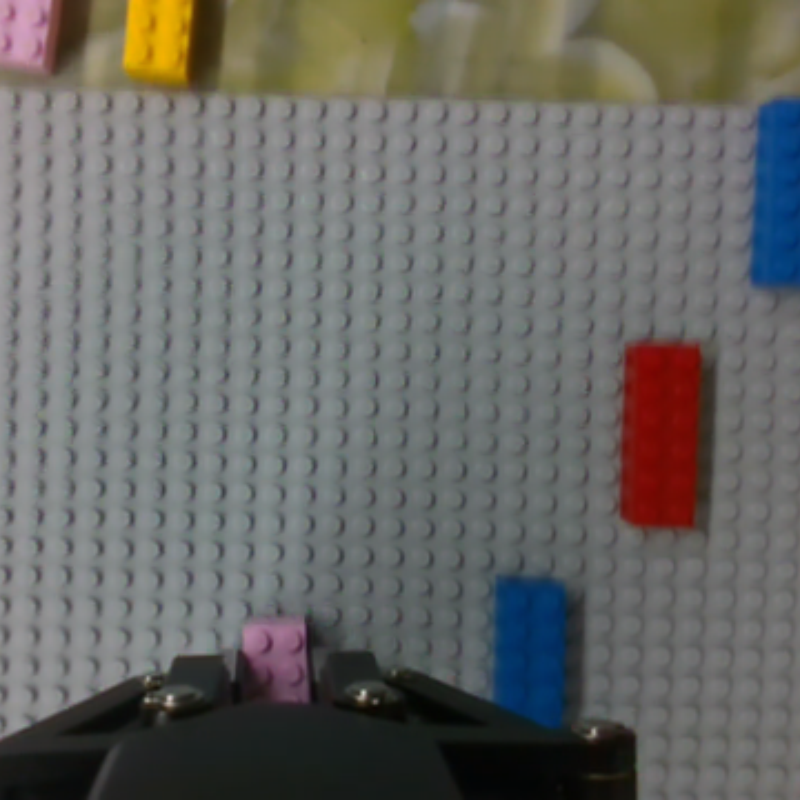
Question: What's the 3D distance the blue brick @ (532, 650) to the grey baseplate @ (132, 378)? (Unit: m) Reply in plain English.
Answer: About 0.123 m apart.

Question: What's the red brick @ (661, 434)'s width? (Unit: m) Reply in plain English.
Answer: Just about 0.018 m.

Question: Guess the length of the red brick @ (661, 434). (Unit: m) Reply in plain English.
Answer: It measures roughly 0.045 m.

